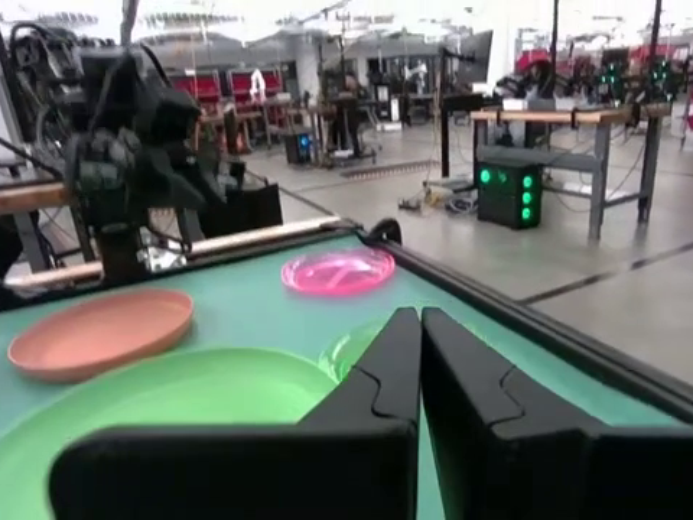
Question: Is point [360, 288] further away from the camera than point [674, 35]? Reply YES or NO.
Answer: NO

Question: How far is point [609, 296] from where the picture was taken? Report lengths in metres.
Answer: 2.52

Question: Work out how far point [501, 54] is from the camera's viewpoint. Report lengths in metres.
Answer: 4.76

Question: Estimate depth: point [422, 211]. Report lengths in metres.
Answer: 4.35

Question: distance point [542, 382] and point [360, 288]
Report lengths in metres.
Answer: 0.27

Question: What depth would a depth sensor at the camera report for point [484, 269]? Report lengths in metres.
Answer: 3.01

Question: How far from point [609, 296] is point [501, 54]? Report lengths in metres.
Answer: 3.23

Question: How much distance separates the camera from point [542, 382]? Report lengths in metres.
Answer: 0.38

